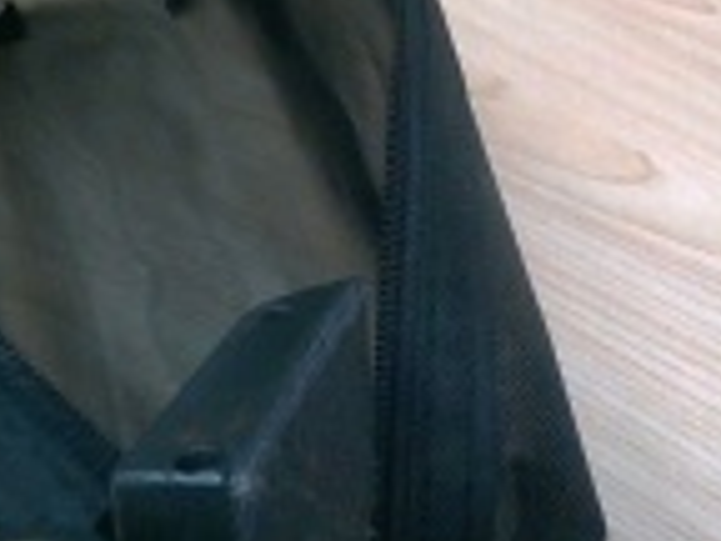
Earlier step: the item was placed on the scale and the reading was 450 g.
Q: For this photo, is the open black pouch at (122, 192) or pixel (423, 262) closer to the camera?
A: pixel (423, 262)
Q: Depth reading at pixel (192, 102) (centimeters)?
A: approximately 25.5 cm
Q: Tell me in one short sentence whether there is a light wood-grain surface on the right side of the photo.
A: Yes, there is a light wood-grain surface on the right.
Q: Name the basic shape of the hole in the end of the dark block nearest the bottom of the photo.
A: Round
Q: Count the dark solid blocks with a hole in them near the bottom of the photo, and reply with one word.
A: One
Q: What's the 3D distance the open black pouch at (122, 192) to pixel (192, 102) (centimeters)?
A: approximately 3.0 cm
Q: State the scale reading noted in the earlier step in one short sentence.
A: The scale reading was 450 g.
